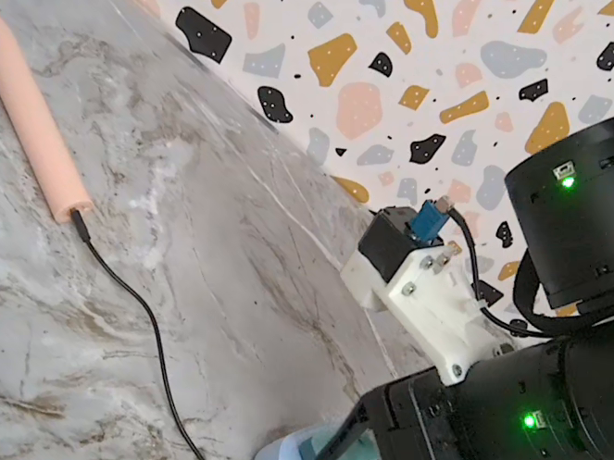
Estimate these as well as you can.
[INFO] estimated depth of pixel (223, 331): 44.4 centimetres.
[INFO] farther of pixel (256, 216) and pixel (206, 350): Pixel (256, 216).
[INFO] farther item, pixel (604, 55) vs pixel (488, 410): Pixel (604, 55).
